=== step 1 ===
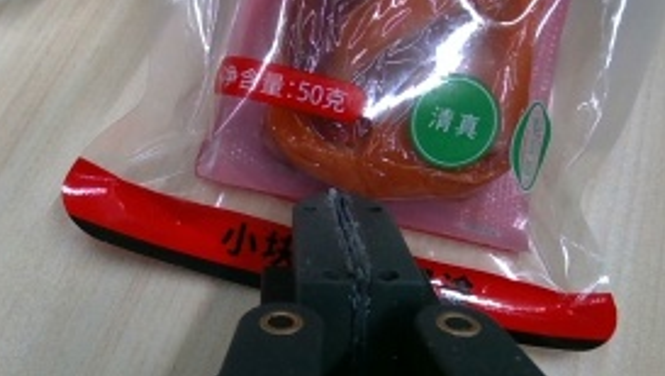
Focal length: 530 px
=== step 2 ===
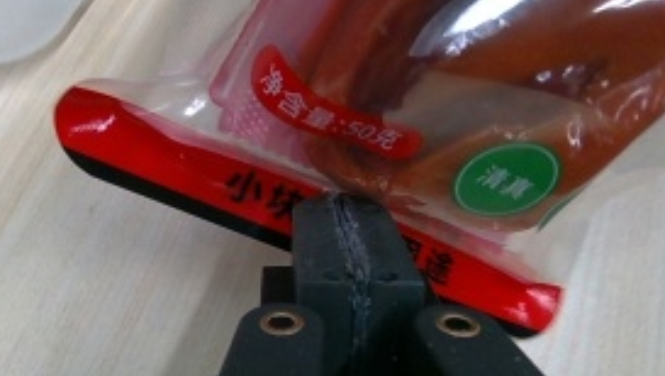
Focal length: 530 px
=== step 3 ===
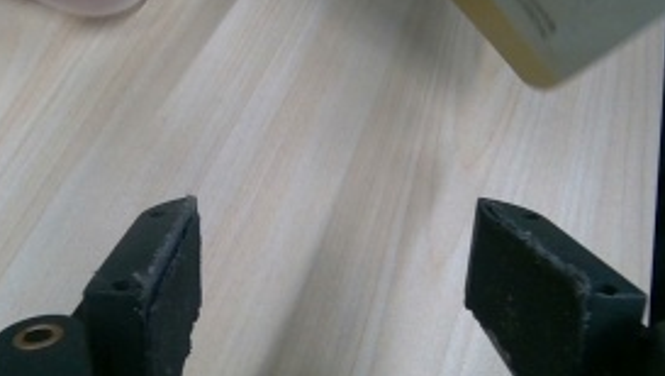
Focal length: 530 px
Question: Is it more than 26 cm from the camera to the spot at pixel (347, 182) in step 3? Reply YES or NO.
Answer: NO

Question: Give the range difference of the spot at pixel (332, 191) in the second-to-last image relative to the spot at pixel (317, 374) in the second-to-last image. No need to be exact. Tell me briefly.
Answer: 4 cm.

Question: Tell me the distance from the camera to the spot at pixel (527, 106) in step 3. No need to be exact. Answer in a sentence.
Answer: The camera is 20 cm from the spot at pixel (527, 106) in step 3.

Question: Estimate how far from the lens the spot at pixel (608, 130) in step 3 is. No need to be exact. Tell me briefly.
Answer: 21 cm from the camera.

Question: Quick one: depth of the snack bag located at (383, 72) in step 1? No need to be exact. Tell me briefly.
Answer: Somewhere near 11 cm.

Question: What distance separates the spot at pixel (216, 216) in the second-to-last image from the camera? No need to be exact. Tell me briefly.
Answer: Approximately 9 cm.

